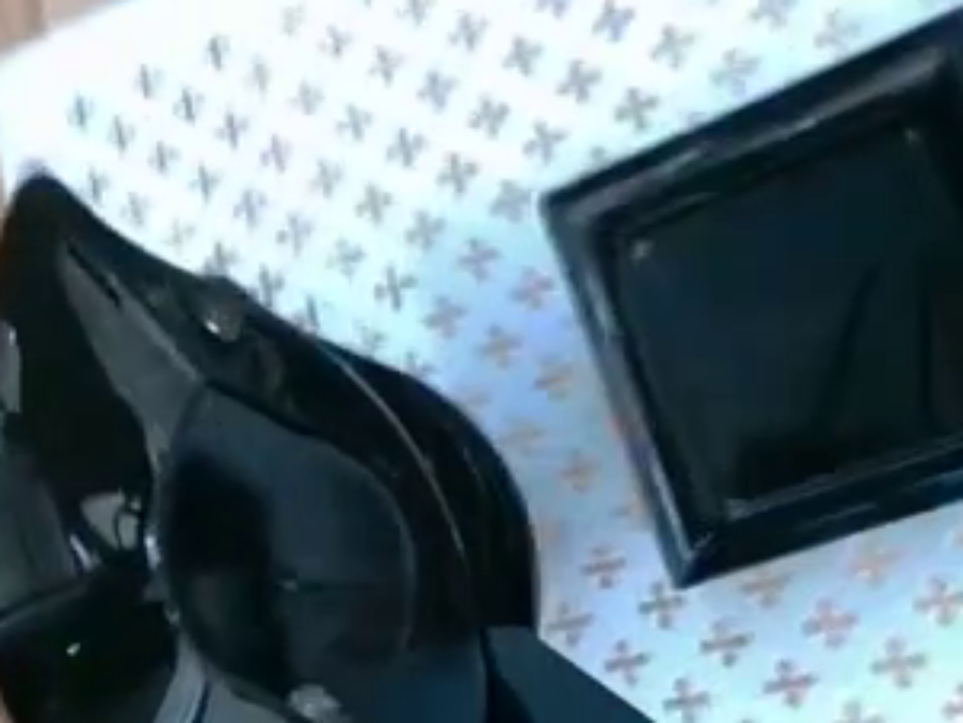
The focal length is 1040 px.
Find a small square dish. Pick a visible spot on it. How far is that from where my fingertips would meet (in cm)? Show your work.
Where the fingertips would meet: pixel (492, 663), depth ~ 10.9 cm
Small square dish: pixel (839, 292), depth ~ 14.9 cm
Forward = object depth - fingertip depth = 14.9 - 10.9 = 4.0 cm
Right of the fingertips ~ 5.4 cm
Down from the fingertips ~ -4.7 cm
Straight-line distance = sqrt(forward**2 + right**2 + down**2) = sqrt(4.0**2 + 5.4**2 + (-4.7)**2) = 8.2 cm
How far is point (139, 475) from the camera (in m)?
0.147
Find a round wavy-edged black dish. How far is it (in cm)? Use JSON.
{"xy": [164, 603], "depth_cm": 14.6}
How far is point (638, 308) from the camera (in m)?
0.158
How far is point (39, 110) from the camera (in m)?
0.216
